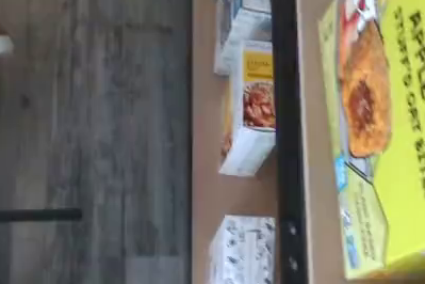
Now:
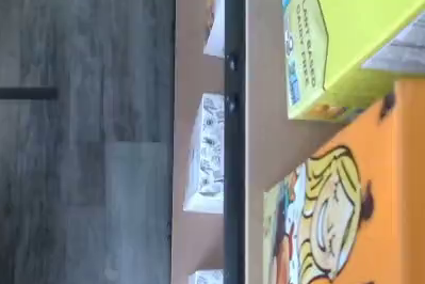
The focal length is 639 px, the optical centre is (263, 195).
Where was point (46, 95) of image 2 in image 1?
[70, 216]
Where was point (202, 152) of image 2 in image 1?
[226, 270]
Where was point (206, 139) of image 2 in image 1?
[229, 258]
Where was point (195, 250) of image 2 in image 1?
out of view
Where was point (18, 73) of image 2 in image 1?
[45, 196]
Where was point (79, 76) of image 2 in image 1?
[101, 197]
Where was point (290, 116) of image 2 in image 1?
[347, 277]
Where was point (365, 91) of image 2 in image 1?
[418, 264]
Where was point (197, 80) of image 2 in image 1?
[213, 199]
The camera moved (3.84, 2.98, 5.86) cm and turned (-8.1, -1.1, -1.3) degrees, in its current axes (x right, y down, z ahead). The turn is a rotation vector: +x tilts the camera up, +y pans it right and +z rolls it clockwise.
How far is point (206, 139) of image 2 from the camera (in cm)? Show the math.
Match in image 1: (229, 258)
Lens distortion: small
Corrected for the turn = (229, 258) rotated by (8.1, 1.1, 1.3) degrees = (241, 167)
Shift in x = 241 - 206 = 35 px
Pixels from centre = 241 - 263 = -22 px
Depth = (focal length × move right - pixels from centre × move ahead) / shift = (639 × 3.84 - (-22) × 5.86) / 35 = (2453.76 - (-128.92)) / 35 = 2582.68 / 35 = 73.8 cm
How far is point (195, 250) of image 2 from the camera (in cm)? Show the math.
Match in image 1: out of view, so can't triangulate
Depth ≈ 90.0 cm
